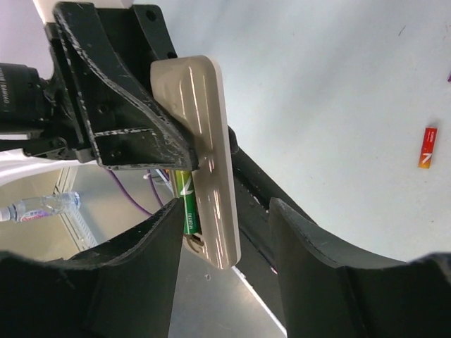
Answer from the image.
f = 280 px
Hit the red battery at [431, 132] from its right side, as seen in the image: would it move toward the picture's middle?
yes
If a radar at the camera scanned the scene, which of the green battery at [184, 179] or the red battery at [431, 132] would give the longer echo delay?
the red battery
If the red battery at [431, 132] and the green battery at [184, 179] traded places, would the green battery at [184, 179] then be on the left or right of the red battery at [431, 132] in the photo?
right
